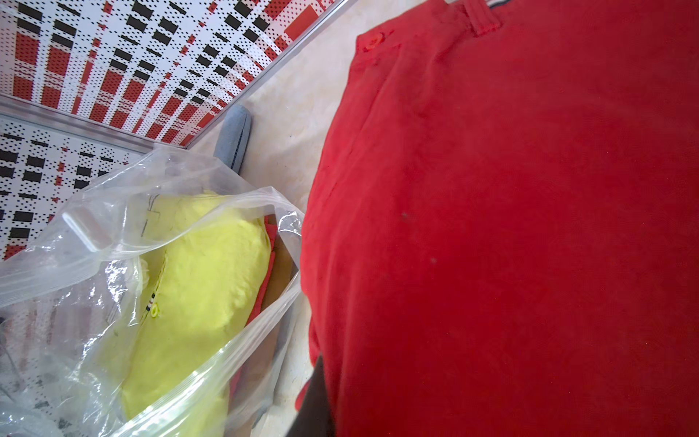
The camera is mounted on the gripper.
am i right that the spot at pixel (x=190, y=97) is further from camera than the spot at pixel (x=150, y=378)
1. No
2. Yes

2

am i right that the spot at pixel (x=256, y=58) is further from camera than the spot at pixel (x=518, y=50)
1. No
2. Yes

2

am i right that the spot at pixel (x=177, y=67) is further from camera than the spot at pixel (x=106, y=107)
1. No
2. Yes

1

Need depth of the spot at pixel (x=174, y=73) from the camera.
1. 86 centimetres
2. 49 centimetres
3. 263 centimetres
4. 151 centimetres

2

